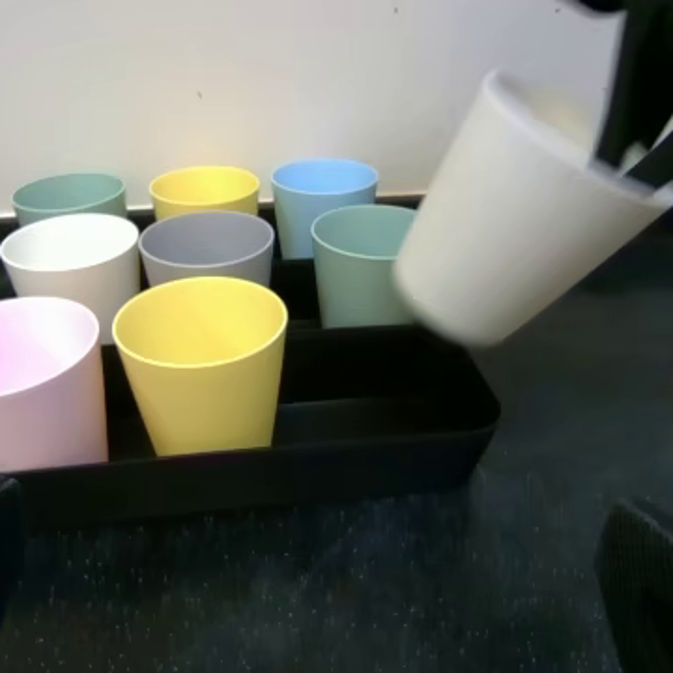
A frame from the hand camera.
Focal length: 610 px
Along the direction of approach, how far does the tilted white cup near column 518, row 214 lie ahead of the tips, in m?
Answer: 0.132m
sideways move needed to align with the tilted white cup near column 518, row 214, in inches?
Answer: right: 2.8in
